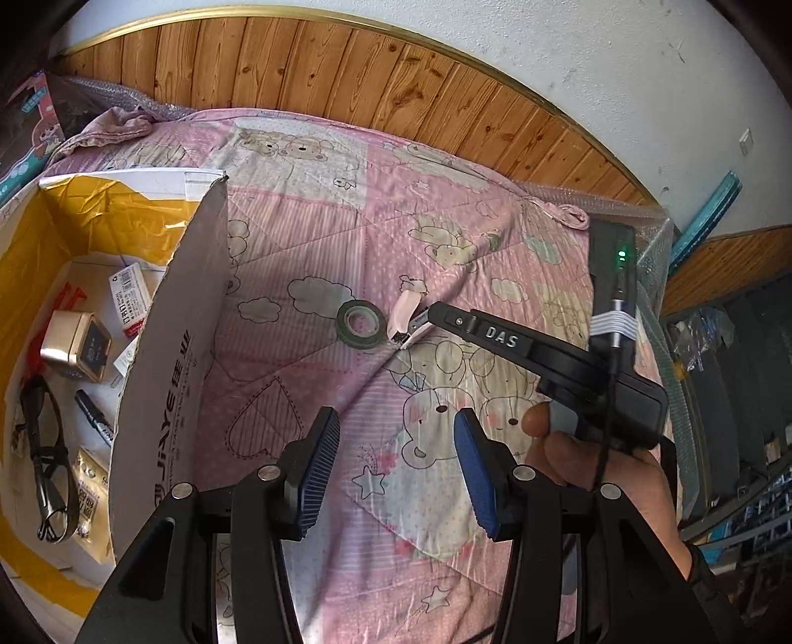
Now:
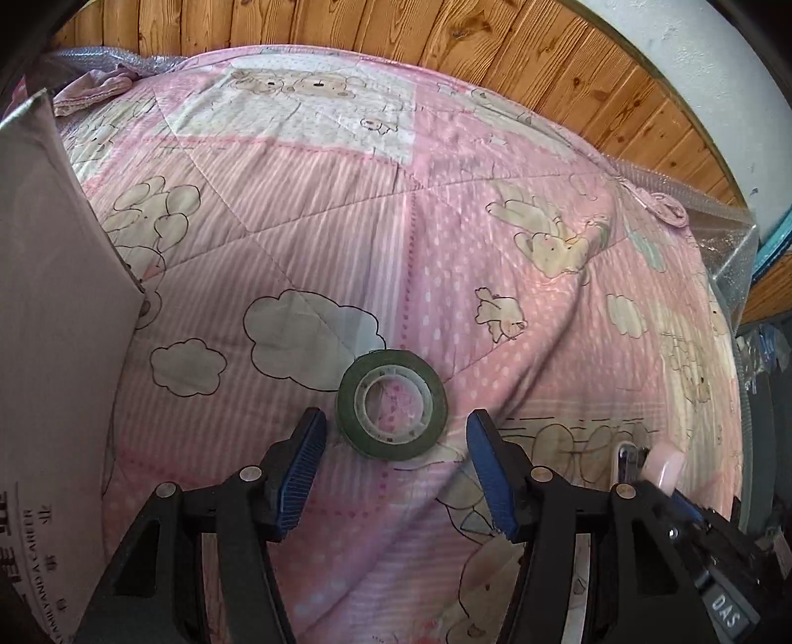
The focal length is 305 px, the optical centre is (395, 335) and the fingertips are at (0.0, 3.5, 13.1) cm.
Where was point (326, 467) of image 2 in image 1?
[332, 351]
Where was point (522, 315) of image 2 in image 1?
[426, 288]
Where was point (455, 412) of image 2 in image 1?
[391, 329]
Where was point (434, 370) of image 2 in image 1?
[379, 309]
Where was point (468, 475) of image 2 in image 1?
[399, 358]
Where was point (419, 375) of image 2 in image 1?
[372, 311]
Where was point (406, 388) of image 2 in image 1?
[367, 316]
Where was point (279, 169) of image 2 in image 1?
[291, 214]
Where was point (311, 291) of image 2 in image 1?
[318, 277]
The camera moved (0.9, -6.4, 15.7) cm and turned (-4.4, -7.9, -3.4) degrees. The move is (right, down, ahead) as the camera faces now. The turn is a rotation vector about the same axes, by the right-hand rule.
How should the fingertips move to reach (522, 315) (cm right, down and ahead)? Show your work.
Same point in image 1: (426, 288)
Lens distortion: small
Without the rotation = (426, 288) rotated by (4.4, 7.9, 3.4) degrees = (474, 265)
Parallax in y = 265 - 315 = -50 px
Pixels from centre = 265 - 335 = -70 px
Depth = (focal length × move down - pixels from centre × move ahead) / parallax = (305 × (-6.4) - (-70) × 15.7) / (-50) = (-1952 - (-1099)) / (-50) = -853 / (-50) = 17.1 cm
Right of the camera ≈ 7.6 cm
Down from the camera ≈ -1.2 cm
Offset = (right, down, depth) - fingertips = (7.6, -1.2, 17.1) - (0.0, 3.5, 13.1) = (7.6, -4.7, 4.0) cm
Would closing now pinch that exact spot? no
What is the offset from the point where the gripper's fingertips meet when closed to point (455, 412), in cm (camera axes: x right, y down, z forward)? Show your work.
Same point in image 1: (391, 329)
Lens distortion: small
Without the rotation = (391, 329) rotated by (4.4, 7.9, 3.4) degrees = (434, 306)
Parallax in y = 306 - 412 = -106 px
Pixels from centre = 306 - 335 = -29 px
Depth = (focal length × move down - pixels from centre × move ahead) / parallax = (305 × (-6.4) - (-29) × 15.7) / (-106) = (-1952 - (-455.3)) / (-106) = -1496.7 / (-106) = 14.1 cm
Right of the camera ≈ 2.9 cm
Down from the camera ≈ 3.7 cm
Offset = (right, down, depth) - fingertips = (2.9, 3.7, 14.1) - (0.0, 3.5, 13.1) = (2.9, 0.2, 1.0) cm
Would closing now pinch that exact spot? maybe
